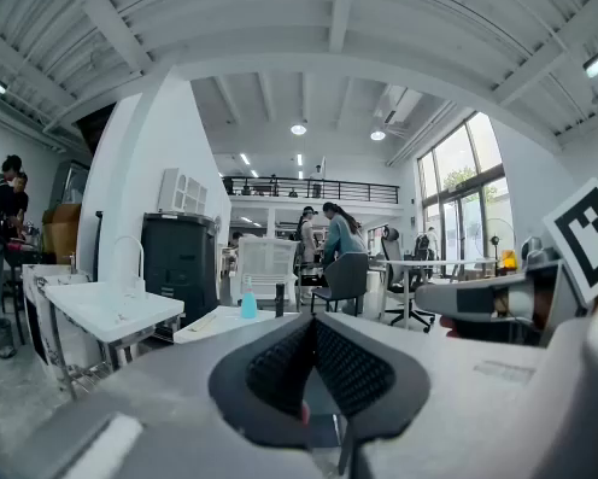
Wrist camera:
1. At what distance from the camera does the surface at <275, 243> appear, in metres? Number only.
1.33
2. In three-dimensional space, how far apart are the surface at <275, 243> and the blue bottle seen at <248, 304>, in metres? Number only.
0.56
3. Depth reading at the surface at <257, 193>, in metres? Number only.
6.63
